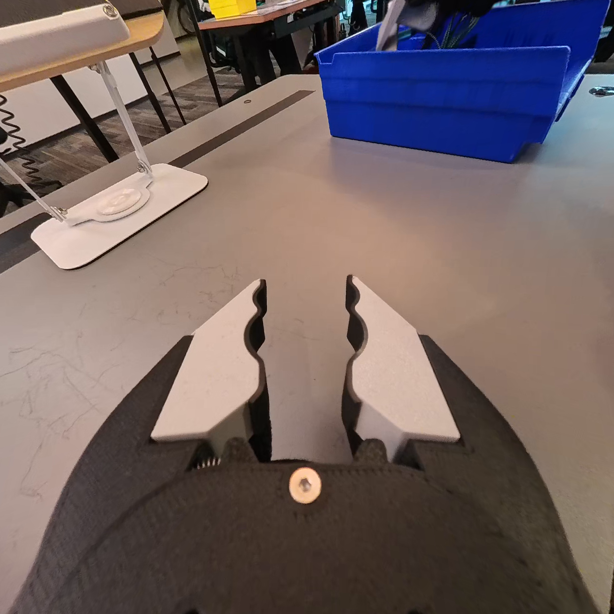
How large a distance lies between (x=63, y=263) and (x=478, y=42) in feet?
2.139

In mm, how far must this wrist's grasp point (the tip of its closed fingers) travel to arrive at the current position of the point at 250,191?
266

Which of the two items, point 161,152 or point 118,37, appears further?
point 161,152

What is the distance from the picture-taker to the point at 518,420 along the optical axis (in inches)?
5.94

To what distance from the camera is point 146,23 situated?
291mm

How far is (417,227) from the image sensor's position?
0.868ft

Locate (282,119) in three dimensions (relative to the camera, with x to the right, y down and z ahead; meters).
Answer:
(-0.048, -0.375, 0.515)

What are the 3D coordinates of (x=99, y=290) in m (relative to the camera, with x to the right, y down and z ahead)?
(-0.224, -0.017, 0.278)

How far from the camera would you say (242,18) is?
171.3cm

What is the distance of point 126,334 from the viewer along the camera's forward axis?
236 millimetres

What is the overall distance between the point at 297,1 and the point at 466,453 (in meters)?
2.812

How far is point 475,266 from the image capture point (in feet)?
0.735

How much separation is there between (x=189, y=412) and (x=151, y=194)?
1.410 feet

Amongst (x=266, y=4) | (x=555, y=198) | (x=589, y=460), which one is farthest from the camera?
(x=266, y=4)

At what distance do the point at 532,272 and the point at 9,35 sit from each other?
481mm

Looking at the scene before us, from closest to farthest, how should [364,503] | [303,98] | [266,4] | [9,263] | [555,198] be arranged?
[364,503]
[555,198]
[9,263]
[303,98]
[266,4]

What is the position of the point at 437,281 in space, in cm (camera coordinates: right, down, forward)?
(11.1, -2.1, 21.9)

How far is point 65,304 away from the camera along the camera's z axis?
27.2 centimetres

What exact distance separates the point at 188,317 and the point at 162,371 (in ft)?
0.566

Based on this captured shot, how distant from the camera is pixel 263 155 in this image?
423mm

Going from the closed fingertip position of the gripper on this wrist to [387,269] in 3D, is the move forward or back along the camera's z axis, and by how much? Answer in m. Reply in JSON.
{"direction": "forward", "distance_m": 0.085}

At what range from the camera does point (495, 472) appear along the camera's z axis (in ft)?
0.178

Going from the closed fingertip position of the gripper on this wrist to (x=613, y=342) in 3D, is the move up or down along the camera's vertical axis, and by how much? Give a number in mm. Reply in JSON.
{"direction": "down", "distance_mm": 39}

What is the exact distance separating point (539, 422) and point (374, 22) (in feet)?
16.510

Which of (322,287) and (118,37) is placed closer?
(322,287)

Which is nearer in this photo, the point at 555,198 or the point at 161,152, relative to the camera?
the point at 555,198

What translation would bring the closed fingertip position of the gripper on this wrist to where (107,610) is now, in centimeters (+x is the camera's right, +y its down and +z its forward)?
(-2.8, 5.8, -11.5)
